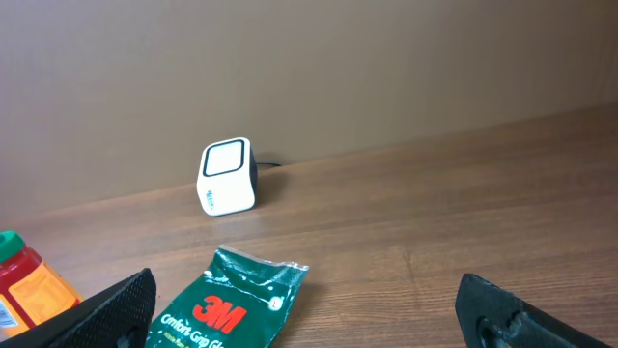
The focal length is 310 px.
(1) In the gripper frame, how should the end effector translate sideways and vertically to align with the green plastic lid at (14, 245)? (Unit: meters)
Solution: Move the gripper 0.223 meters to the left and 0.077 meters down.
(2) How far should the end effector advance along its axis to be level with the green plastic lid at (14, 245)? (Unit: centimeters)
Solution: 11.9 centimeters more.
